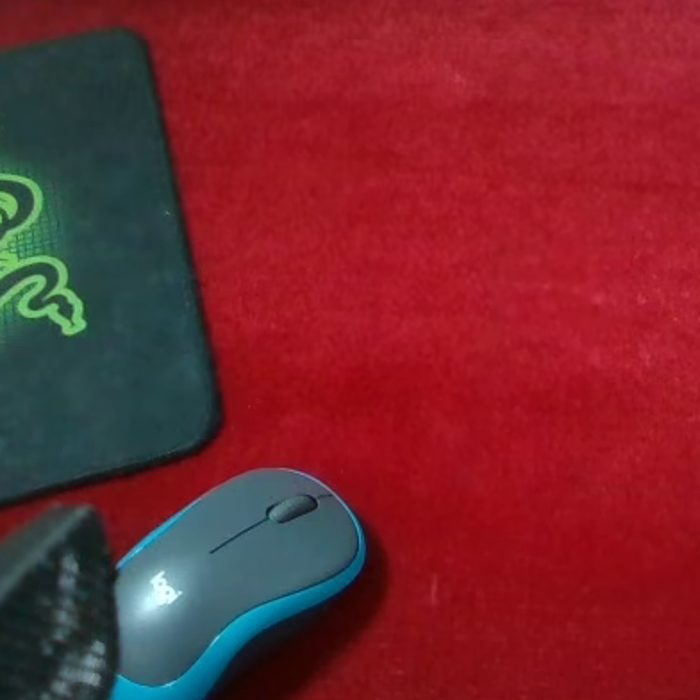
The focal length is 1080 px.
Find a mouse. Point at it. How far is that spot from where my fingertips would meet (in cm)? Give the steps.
Where the fingertips would meet: at (516, 568), depth: about 12.0 cm
Mouse: at (243, 565), depth: about 35.0 cm
Ahead = object depth - fingertip depth = 35.0 - 12.0 = 23.0 cm
Right of the fingertips: about -8.3 cm
Down from the fingertips: about 5.6 cm
Distance = sqrt(ahead^2 + right^2 + down^2) = sqrt(23.0^2 + (-8.3)^2 + 5.6^2) = 25.1 cm
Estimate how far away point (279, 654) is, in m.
0.366
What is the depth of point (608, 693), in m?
0.356
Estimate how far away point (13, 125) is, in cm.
53.3
